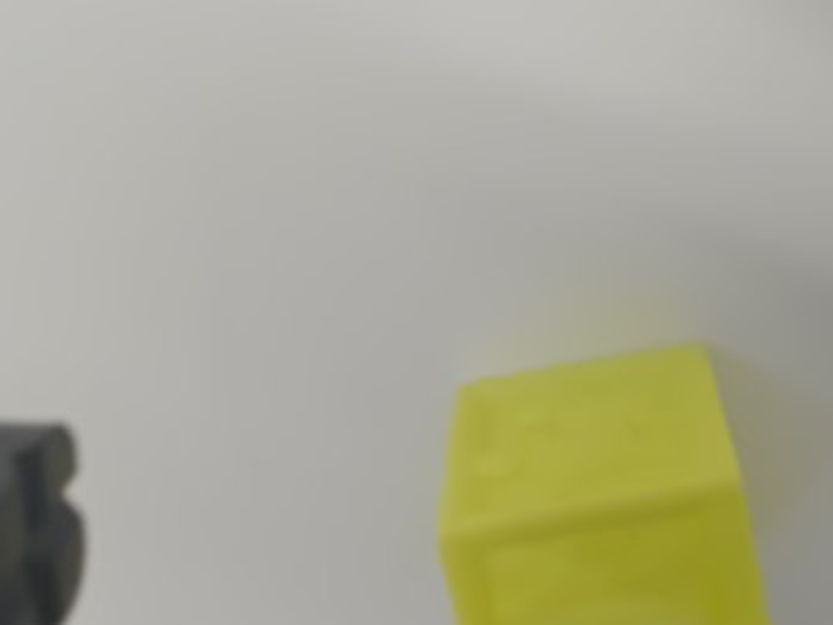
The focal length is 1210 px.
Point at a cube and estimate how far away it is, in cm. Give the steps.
Pixel: (595, 523)
Edge pixels: (450, 578), (749, 525)
Apparent span = sqrt((749 - 450)^2 + (578 - 525)^2) = 304 px
Physical span ≈ 5.1 cm
Distance = focal length * physical span / apparent span = 1210 * 5.1 / 304 = 20.3 cm
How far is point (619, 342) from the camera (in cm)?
25.3
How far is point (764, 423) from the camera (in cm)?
25.8
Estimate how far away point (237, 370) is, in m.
0.254
